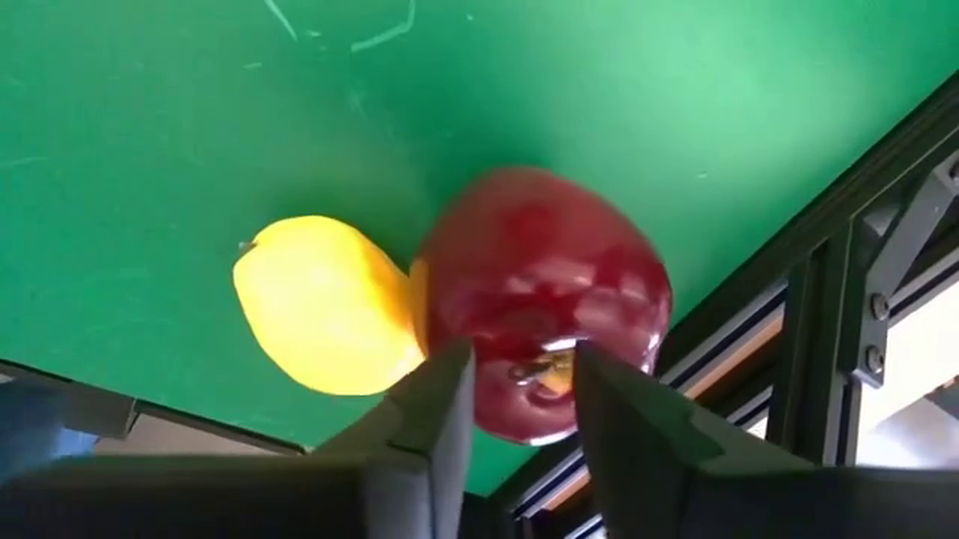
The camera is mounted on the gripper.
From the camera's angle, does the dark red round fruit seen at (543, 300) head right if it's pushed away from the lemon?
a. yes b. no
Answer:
a. yes
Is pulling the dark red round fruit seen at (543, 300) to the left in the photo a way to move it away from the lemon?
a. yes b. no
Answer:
b. no
